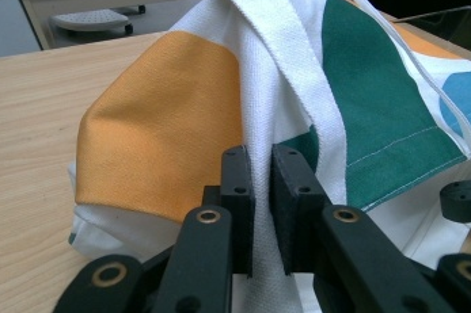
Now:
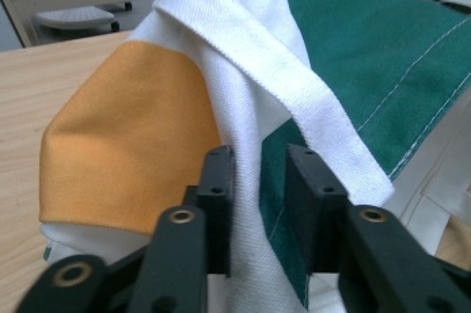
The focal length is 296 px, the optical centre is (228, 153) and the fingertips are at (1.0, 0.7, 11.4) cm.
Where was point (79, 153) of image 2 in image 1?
[118, 138]
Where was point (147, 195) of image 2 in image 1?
[179, 184]
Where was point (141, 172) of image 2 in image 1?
[175, 161]
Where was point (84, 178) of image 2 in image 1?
[122, 162]
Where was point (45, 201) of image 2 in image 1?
[83, 183]
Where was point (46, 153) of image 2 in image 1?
[86, 136]
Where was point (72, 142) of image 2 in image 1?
[111, 127]
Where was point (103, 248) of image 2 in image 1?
[134, 234]
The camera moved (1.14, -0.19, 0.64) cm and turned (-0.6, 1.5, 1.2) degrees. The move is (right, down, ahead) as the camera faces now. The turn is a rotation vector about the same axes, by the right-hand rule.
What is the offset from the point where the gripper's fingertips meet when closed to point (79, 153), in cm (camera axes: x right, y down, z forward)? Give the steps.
Same point in image 1: (118, 138)
Lens distortion: small
Without the rotation = (118, 138) rotated by (0.6, -1.5, -1.2) degrees = (109, 137)
Disparity in x = 109 - 79 = 30 px
Pixels from centre = 109 - 228 = -119 px
Depth = (focal length * move right - pixels from centre * move ahead) / disparity = (296 * 1.14 - (-119) * 0.64) / 30 = (337.44 - (-76.16)) / 30 = 413.6 / 30 = 13.8 cm
Right of the camera = (x - centre x) * depth / focal length = (79 - 228) * 13.8 / 296 = -6.9 cm
Down from the camera = (y - centre y) * depth / focal length = (153 - 153) * 13.8 / 296 = 0.0 cm
Offset = (right, down, depth) - fingertips = (-6.9, 0.0, 13.8) - (1.0, 0.7, 11.4) = (-7.9, -0.7, 2.4) cm
If I closed now, would that point be between the fingertips? no
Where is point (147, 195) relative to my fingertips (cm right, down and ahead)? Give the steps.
Same point in image 1: (179, 184)
Lens distortion: small
Without the rotation = (179, 184) rotated by (0.6, -1.5, -1.2) degrees = (172, 182)
Disparity in x = 172 - 147 = 25 px
Pixels from centre = 172 - 228 = -56 px
Depth = (focal length * move right - pixels from centre * move ahead) / disparity = (296 * 1.14 - (-56) * 0.64) / 25 = (337.44 - (-35.84)) / 25 = 373.28 / 25 = 14.9 cm
Right of the camera = (x - centre x) * depth / focal length = (147 - 228) * 14.9 / 296 = -4.1 cm
Down from the camera = (y - centre y) * depth / focal length = (195 - 153) * 14.9 / 296 = 2.1 cm
Offset = (right, down, depth) - fingertips = (-4.1, 2.1, 14.9) - (1.0, 0.7, 11.4) = (-5.1, 1.4, 3.5) cm
If I closed now, would that point be between the fingertips? no
